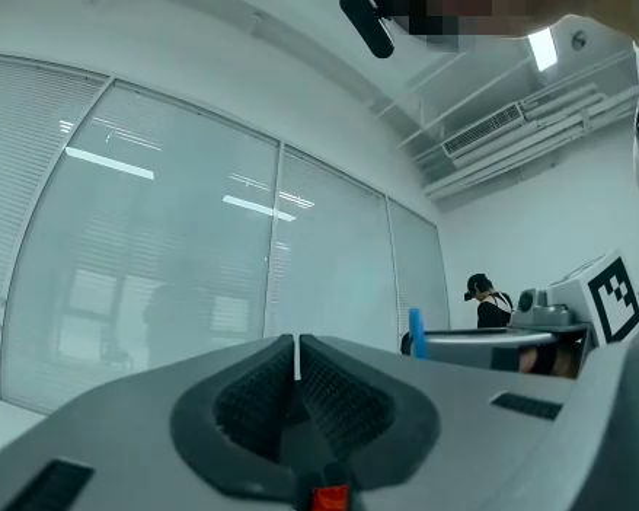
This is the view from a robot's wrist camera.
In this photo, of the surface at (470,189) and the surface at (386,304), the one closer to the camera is the surface at (386,304).
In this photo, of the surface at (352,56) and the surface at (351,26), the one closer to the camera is the surface at (351,26).
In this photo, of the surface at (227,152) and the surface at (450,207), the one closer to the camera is the surface at (227,152).
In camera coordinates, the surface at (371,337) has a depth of 138 cm.
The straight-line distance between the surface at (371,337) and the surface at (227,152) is 138 cm.
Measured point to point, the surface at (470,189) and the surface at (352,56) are 207 cm apart.
